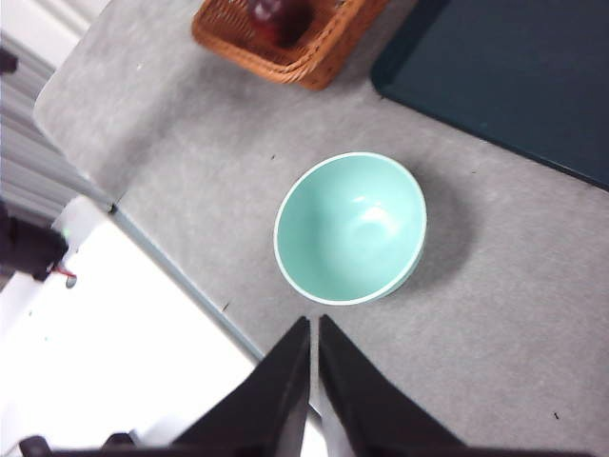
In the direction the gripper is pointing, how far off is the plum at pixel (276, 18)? ~38.5 centimeters
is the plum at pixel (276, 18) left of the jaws Yes
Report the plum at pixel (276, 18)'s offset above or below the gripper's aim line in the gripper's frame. Up 11.2 centimeters
